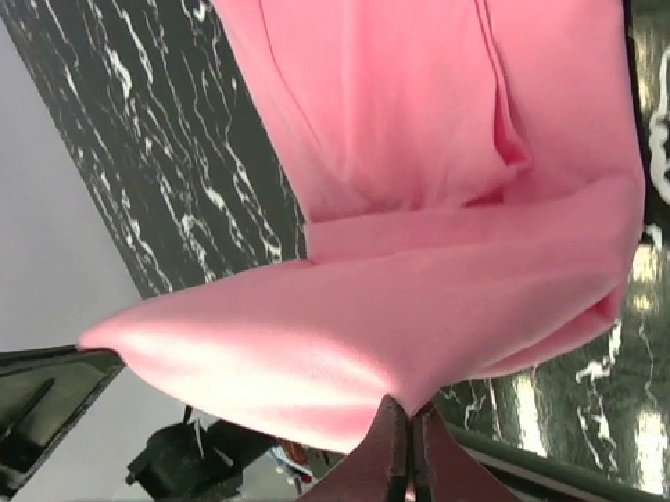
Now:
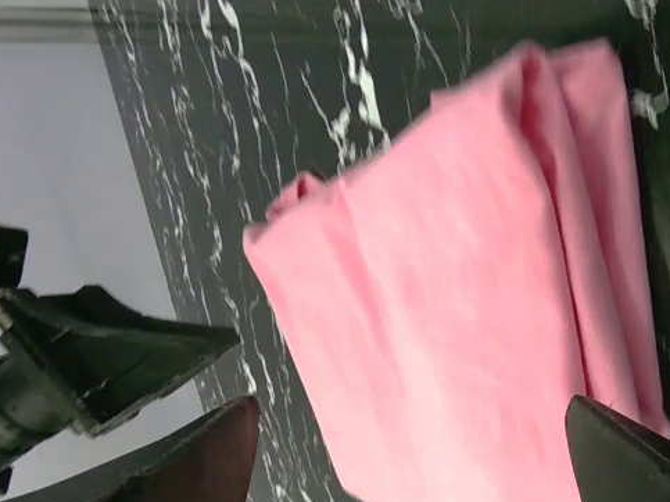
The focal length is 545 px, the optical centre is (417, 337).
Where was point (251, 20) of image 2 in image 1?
out of view
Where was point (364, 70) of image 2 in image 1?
out of view
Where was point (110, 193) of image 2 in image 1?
out of view
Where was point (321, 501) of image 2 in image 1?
[228, 180]
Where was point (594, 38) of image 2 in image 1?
out of view
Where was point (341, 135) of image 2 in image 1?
out of view
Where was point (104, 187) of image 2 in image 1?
out of view
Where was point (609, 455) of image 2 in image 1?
on the gripper
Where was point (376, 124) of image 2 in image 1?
out of view
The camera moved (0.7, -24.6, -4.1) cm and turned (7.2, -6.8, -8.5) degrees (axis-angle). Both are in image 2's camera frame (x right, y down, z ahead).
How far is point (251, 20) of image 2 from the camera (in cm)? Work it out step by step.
Same point in image 1: out of view, so can't triangulate
Depth by eye ≈ 34.3 cm
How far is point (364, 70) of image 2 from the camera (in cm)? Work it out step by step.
Same point in image 1: out of view, so can't triangulate
Depth by eye ≈ 27.2 cm
